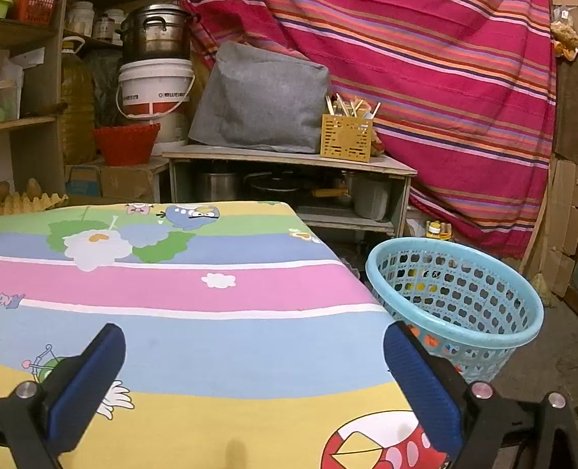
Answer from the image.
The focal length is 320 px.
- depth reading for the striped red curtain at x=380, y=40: 108.3 cm
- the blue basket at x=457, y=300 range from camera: 47.1 cm
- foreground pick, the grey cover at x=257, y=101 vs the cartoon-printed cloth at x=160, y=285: The cartoon-printed cloth
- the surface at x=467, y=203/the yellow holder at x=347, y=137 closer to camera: The yellow holder at x=347, y=137
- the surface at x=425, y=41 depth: 107.9 cm
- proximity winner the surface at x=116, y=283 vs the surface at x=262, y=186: The surface at x=116, y=283
